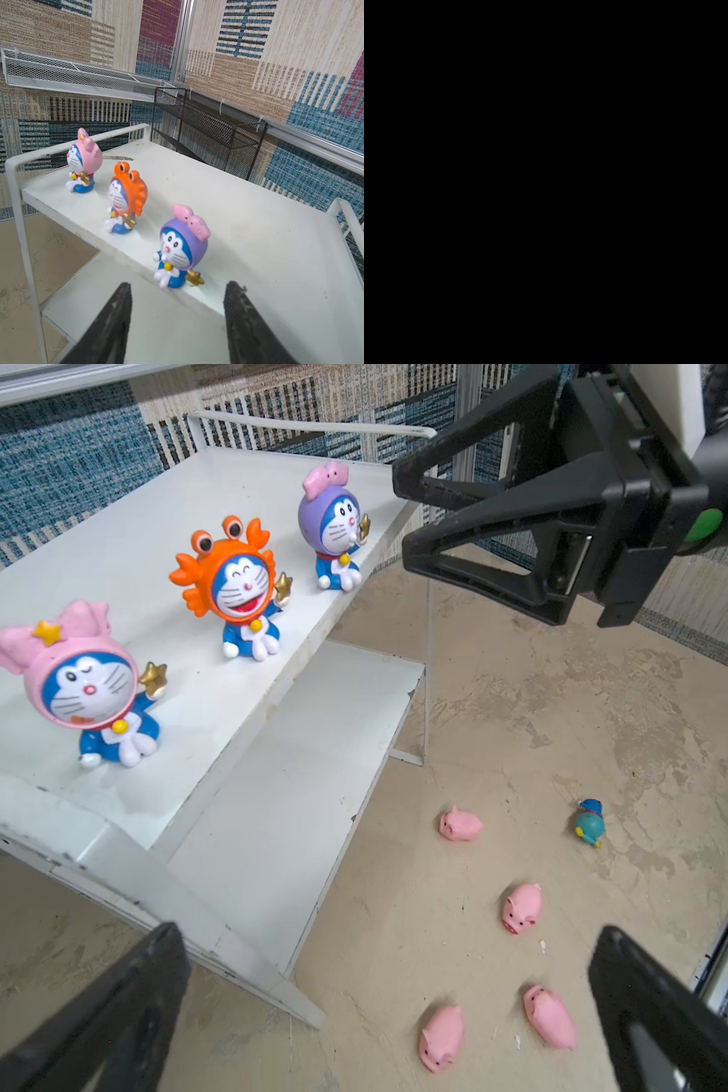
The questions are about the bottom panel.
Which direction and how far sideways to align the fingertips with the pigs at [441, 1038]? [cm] 4.3 centimeters to the right.
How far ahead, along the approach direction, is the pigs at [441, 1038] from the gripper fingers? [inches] 5.1 inches.
